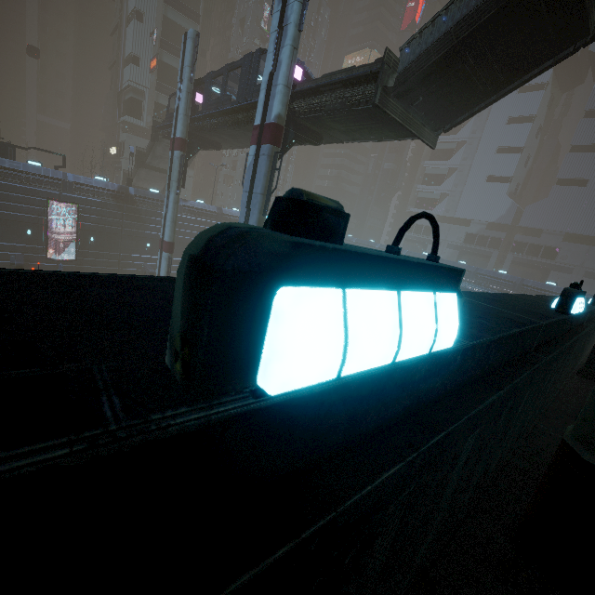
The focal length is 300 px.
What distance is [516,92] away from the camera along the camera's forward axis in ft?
207

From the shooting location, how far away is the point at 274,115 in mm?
15492

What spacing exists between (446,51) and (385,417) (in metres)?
14.3

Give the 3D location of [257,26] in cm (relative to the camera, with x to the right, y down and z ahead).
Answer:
(-722, -4837, 5309)

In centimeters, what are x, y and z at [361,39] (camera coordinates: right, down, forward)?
(1541, -6244, 7200)

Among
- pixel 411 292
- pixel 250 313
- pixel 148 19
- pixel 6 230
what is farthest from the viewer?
pixel 148 19

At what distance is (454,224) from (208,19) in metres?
66.5

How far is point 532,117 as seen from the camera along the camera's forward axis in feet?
201

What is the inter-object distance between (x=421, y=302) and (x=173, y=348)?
0.88 meters

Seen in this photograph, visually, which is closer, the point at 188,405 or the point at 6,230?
the point at 188,405

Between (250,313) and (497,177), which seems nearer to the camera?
(250,313)

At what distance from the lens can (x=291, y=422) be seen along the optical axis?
86 centimetres

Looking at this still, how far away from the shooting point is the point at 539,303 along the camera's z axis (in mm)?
5719

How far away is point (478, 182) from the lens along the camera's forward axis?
68.2 m

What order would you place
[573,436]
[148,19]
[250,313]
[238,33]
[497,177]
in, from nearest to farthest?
[250,313], [573,436], [148,19], [238,33], [497,177]

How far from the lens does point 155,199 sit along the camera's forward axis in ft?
126

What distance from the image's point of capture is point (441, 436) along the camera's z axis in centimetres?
141

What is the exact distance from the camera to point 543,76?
196 ft

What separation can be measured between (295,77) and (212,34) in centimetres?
6881

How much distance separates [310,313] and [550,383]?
5877 millimetres

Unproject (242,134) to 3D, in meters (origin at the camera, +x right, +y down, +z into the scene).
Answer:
(-4.39, -12.96, 23.62)

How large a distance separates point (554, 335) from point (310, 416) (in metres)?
4.93

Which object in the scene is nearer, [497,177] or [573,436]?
[573,436]
